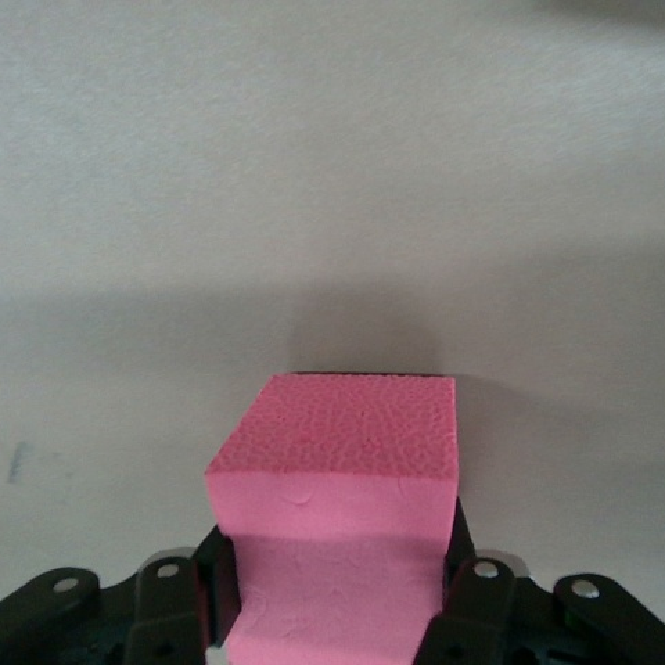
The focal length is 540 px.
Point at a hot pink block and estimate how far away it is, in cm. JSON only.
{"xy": [334, 478], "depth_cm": 11.7}
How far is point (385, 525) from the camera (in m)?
0.120
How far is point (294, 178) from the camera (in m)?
0.164
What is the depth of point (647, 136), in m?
0.151
